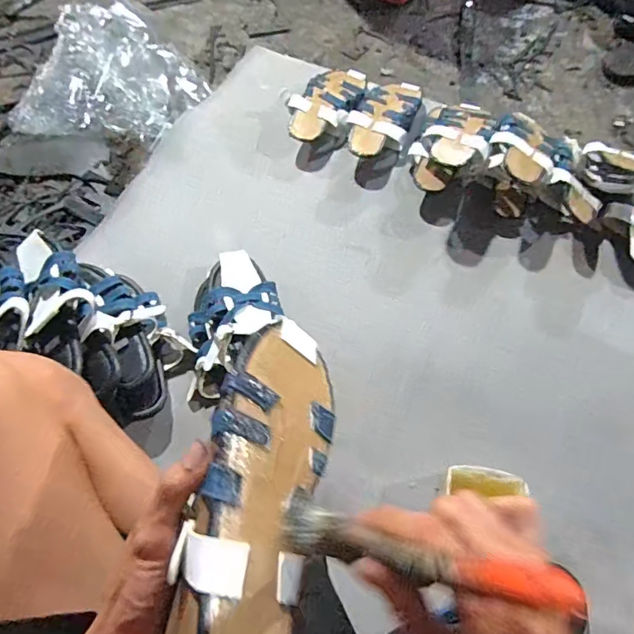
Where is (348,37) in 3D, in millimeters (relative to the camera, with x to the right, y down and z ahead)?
(66, -595, 975)

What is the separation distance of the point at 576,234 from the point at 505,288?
0.520ft

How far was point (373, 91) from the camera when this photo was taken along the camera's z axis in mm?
863

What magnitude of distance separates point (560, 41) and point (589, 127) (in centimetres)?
23.3

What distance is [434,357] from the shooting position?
679 millimetres

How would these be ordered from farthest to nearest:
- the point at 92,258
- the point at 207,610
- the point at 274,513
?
1. the point at 92,258
2. the point at 274,513
3. the point at 207,610

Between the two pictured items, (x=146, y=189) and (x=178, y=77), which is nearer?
(x=146, y=189)

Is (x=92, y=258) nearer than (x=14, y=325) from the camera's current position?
No

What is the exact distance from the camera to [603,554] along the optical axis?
56.0 cm

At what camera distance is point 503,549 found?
0.829 feet

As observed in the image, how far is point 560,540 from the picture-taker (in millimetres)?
580

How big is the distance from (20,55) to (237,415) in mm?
1131

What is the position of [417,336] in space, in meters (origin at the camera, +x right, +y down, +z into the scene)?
(0.152, 0.029, 0.693)

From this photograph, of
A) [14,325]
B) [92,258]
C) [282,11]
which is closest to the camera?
[14,325]

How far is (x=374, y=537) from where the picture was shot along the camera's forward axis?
0.237m

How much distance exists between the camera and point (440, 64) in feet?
3.062

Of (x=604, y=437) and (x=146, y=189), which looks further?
(x=146, y=189)

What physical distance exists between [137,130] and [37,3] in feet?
1.736

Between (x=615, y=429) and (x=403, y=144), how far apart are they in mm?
567

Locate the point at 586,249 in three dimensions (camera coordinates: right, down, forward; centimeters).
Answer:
(43.5, -10.9, 73.9)

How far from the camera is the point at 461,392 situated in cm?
66.1

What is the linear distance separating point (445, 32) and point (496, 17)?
0.122m

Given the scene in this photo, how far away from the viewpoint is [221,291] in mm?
659
